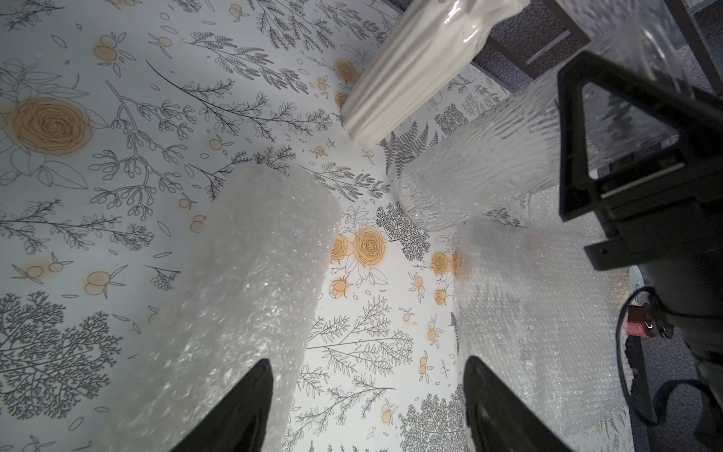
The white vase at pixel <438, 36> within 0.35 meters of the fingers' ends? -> yes
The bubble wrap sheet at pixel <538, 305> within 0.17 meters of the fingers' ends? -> no
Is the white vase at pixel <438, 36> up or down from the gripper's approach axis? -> up
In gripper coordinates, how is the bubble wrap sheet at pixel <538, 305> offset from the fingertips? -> right 0.279 meters / down 0.204 meters / forward 0.247 meters
